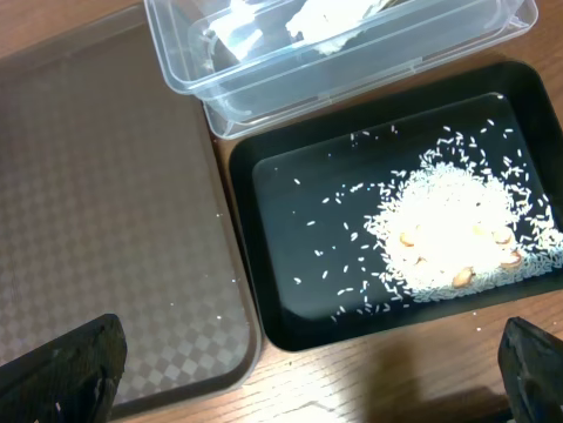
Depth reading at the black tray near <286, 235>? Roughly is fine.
35 centimetres
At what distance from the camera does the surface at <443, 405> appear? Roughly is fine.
30 centimetres
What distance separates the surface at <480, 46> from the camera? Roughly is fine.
33 centimetres
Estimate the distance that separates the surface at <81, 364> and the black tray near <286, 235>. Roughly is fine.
28 centimetres
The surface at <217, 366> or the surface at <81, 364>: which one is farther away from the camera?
The surface at <217, 366>
